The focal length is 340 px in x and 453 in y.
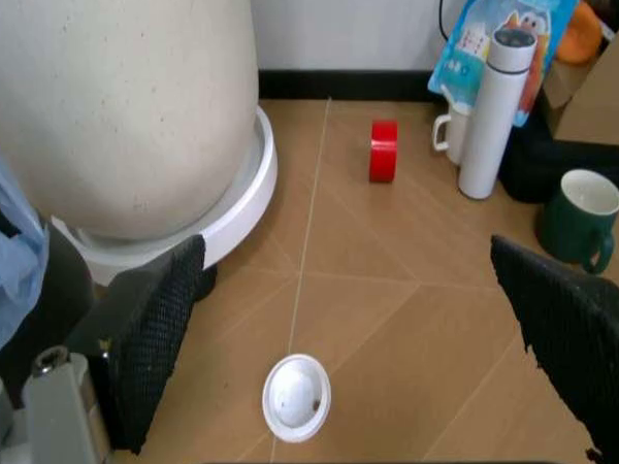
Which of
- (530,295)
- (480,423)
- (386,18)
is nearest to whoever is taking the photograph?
(530,295)

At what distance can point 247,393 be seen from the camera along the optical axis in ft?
1.527

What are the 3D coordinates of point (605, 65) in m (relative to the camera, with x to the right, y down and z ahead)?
(0.427, -0.180, 0.473)

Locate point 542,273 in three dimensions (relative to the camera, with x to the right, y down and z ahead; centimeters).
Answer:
(6.4, 0.9, 9.0)

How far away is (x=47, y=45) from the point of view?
0.316 m

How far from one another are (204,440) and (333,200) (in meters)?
0.391

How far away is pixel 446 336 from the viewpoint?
489 mm

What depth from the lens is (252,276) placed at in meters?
0.577

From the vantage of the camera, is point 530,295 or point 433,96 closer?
point 530,295

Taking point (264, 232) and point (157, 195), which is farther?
point (264, 232)

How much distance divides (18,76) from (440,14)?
0.710m

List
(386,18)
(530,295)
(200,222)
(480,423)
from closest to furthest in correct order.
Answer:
(530,295)
(480,423)
(200,222)
(386,18)

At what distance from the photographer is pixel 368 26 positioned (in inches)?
30.60

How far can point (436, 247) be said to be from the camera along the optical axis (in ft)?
1.907

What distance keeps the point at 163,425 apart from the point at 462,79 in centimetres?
67.3

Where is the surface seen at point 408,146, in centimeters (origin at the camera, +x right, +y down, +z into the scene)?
(22.0, -14.2, 74.1)

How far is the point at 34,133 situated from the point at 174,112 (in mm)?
148

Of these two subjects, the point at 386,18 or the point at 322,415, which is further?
the point at 386,18

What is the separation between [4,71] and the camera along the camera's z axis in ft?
1.076

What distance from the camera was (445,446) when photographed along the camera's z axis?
40.8cm

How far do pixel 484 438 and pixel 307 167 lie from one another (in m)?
0.494

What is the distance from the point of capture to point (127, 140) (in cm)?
38.4

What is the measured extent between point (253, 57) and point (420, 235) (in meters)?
0.361
